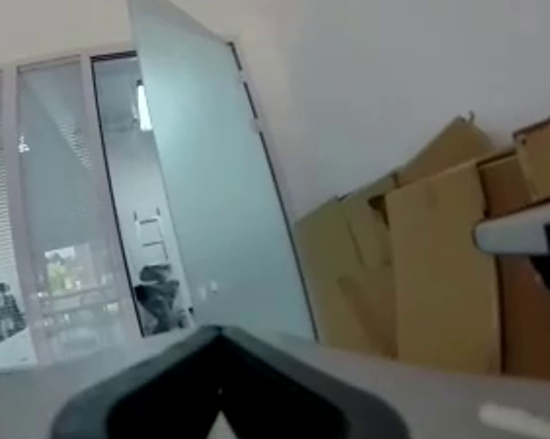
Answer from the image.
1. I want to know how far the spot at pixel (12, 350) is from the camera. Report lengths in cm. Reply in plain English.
The camera is separated from the spot at pixel (12, 350) by 91.3 centimeters.
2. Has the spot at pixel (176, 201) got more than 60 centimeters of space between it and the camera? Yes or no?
yes
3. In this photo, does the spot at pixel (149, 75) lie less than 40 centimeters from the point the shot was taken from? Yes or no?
no
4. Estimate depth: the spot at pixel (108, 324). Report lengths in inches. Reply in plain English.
Relative to the camera, the spot at pixel (108, 324) sits at a depth of 44.4 inches.
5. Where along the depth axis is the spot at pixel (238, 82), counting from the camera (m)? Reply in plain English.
Relative to the camera, the spot at pixel (238, 82) sits at a depth of 1.545 meters.
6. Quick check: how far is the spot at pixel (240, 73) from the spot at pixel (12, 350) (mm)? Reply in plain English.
As the crow flies, the spot at pixel (240, 73) to the spot at pixel (12, 350) is 1835 millimeters.
